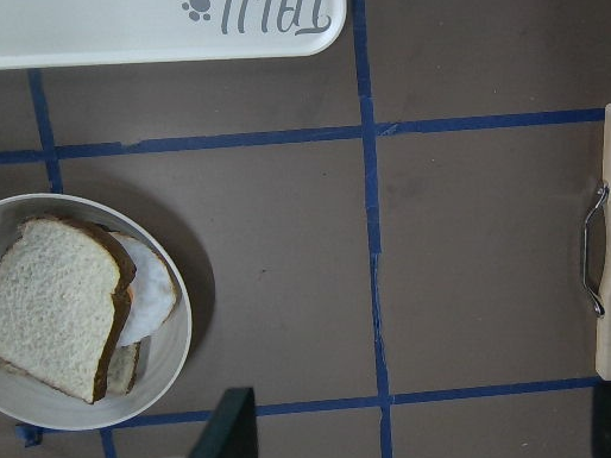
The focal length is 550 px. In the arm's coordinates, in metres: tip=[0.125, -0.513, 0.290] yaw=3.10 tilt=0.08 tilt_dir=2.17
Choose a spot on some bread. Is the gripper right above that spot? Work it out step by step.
Bread: at (63, 277)
Spot straight below the gripper: (378, 208)
Error right in the image: about -0.232 m
Error up in the image: about -0.038 m
Image right, in the arm's axes = (cos(yaw), sin(yaw)) = (cos(3.10), sin(3.10)) = (-0.999, 0.042)
Image up, in the arm's axes = (-sin(yaw), cos(yaw)) = (-0.042, -0.999)
Move = error right * image right + error up * image up = -0.232 * (-0.999, 0.042) + (-0.038) * (-0.042, -0.999) = (0.233, 0.028) m
New position = tip + move = (0.125, -0.513) + (0.233, 0.028) = (0.358, -0.485) m
Length of the move = sqrt(0.233^2 + 0.028^2) = 0.235 m
Lined up (within 0.02 m)? 0.235 >= 0.02, so no
